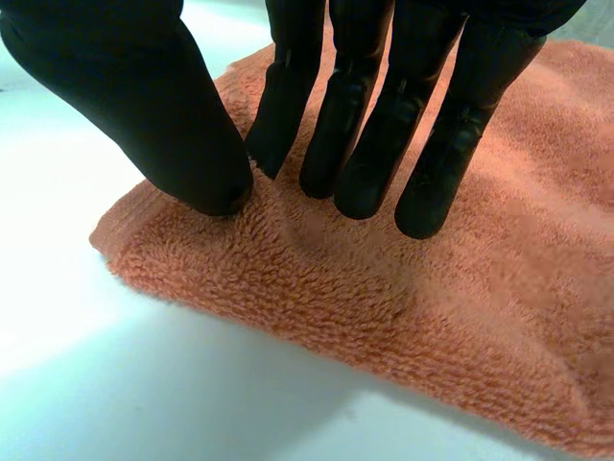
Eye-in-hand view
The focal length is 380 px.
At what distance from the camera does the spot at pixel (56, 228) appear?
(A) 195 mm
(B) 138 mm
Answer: (B) 138 mm
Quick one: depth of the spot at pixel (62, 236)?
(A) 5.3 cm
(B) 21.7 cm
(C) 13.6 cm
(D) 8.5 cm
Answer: (C) 13.6 cm
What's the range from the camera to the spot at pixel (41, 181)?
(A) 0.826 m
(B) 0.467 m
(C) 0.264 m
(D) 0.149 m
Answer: (D) 0.149 m
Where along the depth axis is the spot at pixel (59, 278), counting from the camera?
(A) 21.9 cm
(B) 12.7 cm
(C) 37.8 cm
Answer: (B) 12.7 cm
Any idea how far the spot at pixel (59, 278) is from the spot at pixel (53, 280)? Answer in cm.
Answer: 0.2 cm
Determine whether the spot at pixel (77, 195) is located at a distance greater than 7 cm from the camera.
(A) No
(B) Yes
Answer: (B) Yes
